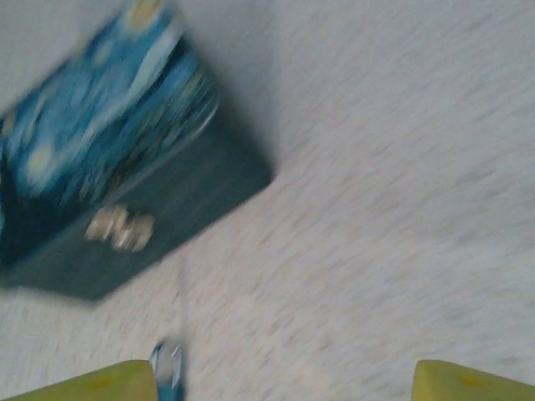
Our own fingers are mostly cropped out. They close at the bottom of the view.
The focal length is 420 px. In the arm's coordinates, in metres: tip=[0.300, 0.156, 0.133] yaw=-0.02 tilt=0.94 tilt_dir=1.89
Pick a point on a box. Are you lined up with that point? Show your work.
Box: pixel (125, 152)
Where the gripper would land, going straight down: (392, 393)
Gap right in the picture ~ -0.109 m
Gap up in the picture ~ 0.117 m
Picture right, in the arm's axes = (cos(yaw), sin(yaw)) = (cos(-0.02), sin(-0.02)) = (1.000, -0.020)
Picture up, in the arm's axes = (-sin(yaw), cos(yaw)) = (0.020, 1.000)
Move = gap right * picture right + gap up * picture up = -0.109 * (1.000, -0.020) + 0.117 * (0.020, 1.000) = (-0.107, 0.119) m
Goal = tip + move = (0.300, 0.156) + (-0.107, 0.119) = (0.193, 0.275) m
Length of the move = sqrt((-0.107)**2 + 0.119**2) = 0.160 m
Lined up (within 0.02 m)? 0.160 >= 0.02, so no
